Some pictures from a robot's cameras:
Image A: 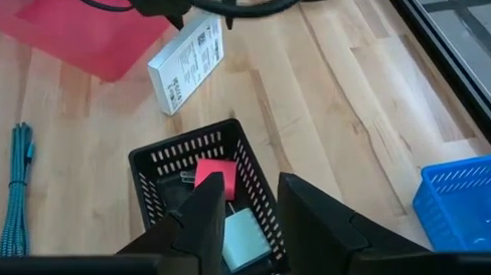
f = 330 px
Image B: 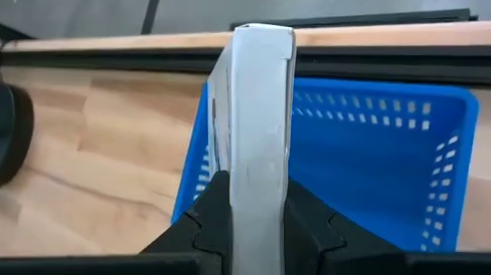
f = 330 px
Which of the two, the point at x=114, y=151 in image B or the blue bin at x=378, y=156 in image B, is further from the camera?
The point at x=114, y=151 in image B.
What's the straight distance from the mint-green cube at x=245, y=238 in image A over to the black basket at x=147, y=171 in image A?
0.121 metres.
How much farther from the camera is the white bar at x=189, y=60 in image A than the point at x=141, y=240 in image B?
0.073 metres.
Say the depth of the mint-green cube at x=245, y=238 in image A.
0.297 metres.
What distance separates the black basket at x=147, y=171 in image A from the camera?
0.333 metres.
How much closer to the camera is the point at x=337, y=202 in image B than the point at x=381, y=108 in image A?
0.184 metres.
